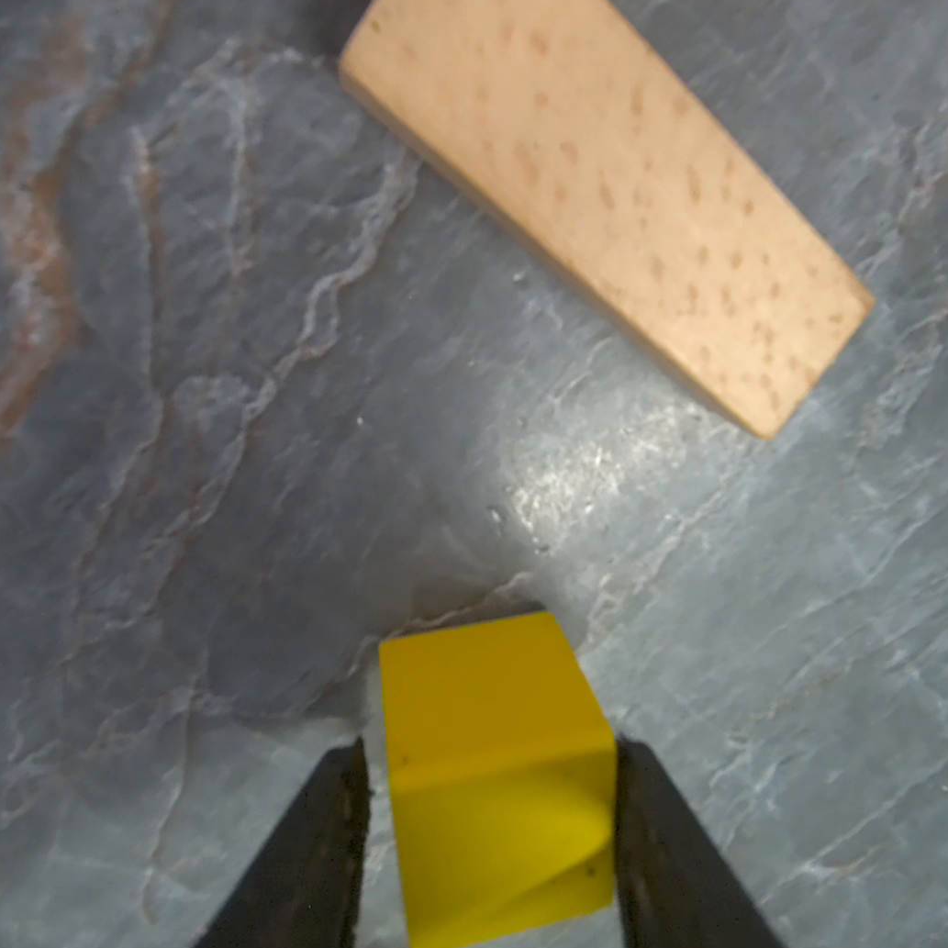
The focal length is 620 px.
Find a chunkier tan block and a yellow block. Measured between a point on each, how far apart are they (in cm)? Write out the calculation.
Chunkier tan block: at (495, 60), depth ≈ 7.0 cm
Yellow block: at (500, 741), depth ≈ 8.2 cm
Offset in the image plane ≈ 7.8 cm
Depth offset = 8.2 - 7.0 = 1.2 cm
Total distance = sqrt(offset in the image plane^2 + depth offset^2) = sqrt(7.8^2 + 1.2^2) = 7.9 cm
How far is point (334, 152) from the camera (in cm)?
8.3
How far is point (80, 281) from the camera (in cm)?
8.1
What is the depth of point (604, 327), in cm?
9.7
